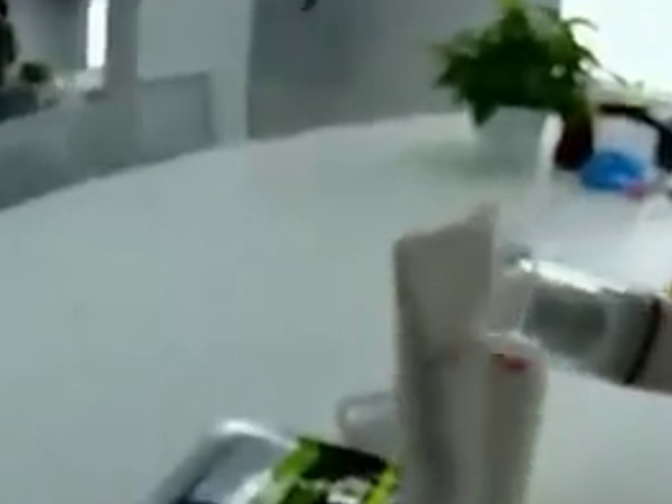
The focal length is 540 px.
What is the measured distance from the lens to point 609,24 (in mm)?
2025

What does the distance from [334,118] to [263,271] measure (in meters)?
2.78

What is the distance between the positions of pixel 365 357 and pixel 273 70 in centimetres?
332.1

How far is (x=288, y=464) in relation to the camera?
0.32m

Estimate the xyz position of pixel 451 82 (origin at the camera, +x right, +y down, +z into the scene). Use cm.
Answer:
(22.2, -35.3, 106.9)

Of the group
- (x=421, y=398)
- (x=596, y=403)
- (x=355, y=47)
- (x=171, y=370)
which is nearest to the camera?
(x=421, y=398)

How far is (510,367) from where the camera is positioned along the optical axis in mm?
213

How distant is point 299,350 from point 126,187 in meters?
0.69

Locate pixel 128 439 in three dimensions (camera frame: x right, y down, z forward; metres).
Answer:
(-0.158, 0.124, 0.356)

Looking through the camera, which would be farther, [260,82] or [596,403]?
[260,82]

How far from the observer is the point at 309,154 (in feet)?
3.89

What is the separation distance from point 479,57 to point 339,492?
961 millimetres

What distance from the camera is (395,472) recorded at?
0.31 metres

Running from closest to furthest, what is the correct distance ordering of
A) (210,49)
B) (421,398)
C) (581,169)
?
1. (421,398)
2. (581,169)
3. (210,49)

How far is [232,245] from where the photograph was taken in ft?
2.23

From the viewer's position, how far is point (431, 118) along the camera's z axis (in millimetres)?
1699

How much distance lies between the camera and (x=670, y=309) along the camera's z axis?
0.13 m

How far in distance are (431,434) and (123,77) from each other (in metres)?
2.79

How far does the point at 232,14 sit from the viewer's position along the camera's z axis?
2688mm

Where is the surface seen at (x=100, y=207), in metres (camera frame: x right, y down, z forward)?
(-0.421, -0.084, 0.886)

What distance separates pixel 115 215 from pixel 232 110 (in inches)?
89.65

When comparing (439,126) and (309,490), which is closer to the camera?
(309,490)

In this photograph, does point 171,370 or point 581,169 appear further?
point 581,169
